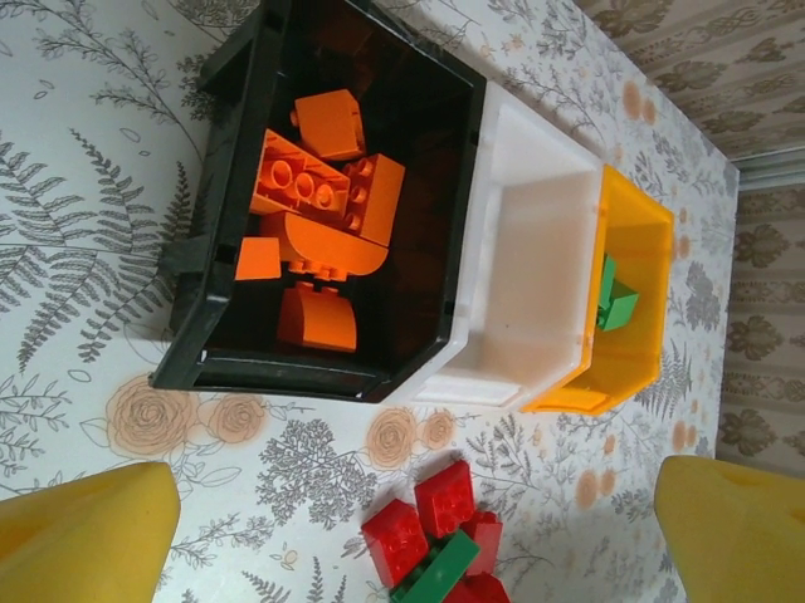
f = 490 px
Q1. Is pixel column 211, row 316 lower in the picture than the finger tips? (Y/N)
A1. N.

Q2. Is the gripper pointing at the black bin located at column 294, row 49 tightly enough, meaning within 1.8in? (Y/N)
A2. N.

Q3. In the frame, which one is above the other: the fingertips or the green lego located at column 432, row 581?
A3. The fingertips.

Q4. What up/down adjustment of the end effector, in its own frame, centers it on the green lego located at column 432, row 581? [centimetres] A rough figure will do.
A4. Down 22cm.

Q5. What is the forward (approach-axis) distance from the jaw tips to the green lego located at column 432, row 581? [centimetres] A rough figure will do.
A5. 13cm.

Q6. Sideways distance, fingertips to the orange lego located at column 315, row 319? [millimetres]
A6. Left 49mm.

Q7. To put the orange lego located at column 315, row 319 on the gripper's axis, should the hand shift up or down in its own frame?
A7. Down.

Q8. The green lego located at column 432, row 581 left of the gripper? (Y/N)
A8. N.

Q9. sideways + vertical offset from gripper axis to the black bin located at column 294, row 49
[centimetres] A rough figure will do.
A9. Left 6cm / up 8cm.

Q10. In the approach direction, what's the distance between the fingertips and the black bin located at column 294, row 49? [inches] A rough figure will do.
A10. 8in.

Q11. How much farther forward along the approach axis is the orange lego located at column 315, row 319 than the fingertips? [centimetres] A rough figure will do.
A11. 15cm.

